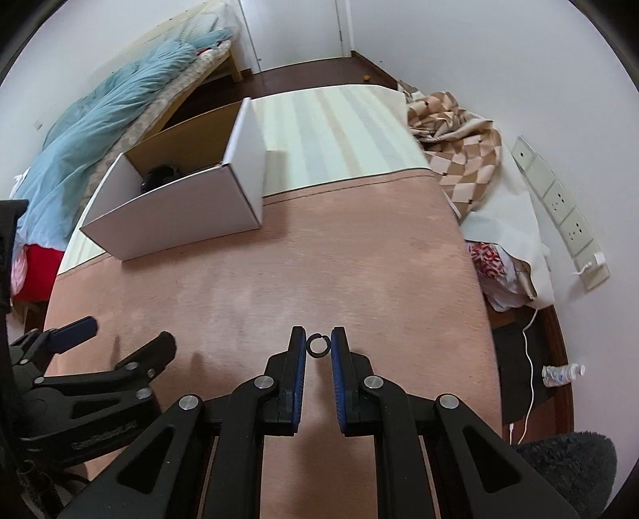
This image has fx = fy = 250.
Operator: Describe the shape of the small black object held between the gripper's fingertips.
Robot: a round ring
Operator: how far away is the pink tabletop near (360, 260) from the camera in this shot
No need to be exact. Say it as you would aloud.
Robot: One hundred seventy-four millimetres.
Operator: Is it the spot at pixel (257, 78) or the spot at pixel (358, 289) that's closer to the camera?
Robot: The spot at pixel (358, 289).
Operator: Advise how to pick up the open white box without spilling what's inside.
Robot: keep it upright and lift it by its sides
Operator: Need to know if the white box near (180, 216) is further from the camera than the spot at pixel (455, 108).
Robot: No.
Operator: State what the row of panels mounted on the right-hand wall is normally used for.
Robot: plugging in electrical devices
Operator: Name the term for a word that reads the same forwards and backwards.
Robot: palindrome
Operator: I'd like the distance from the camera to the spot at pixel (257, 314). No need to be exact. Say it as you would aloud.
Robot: One hundred sixty-five millimetres.
